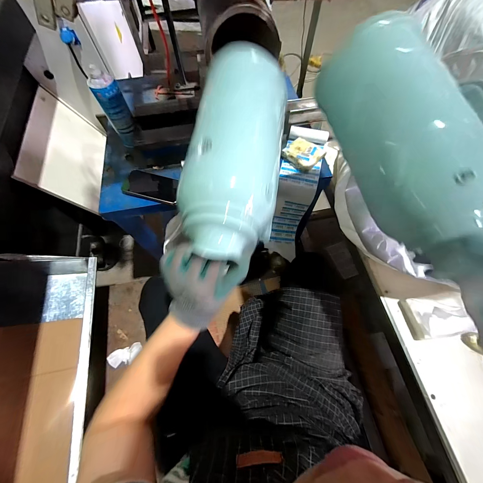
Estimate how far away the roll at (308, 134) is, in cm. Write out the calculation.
Endpoints: (289, 132), (328, 138)
True span: about 11.7 cm
Apparent span = sqrt((328 - 289)^2 + (138 - 132)^2) = 39 px
Focal length: about 220 px
Depth = focal length * true span / apparent span = 220 * 11.7 / 39 = 66.0 cm
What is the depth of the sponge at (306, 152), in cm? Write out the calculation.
Endpoints: (290, 143), (316, 164)
True span: about 9.7 cm
Apparent span = sqrt((316 - 290)^2 + (164 - 143)^2) = 33 px
Depth = focal length * true span / apparent span = 220 * 9.7 / 33 = 64.7 cm
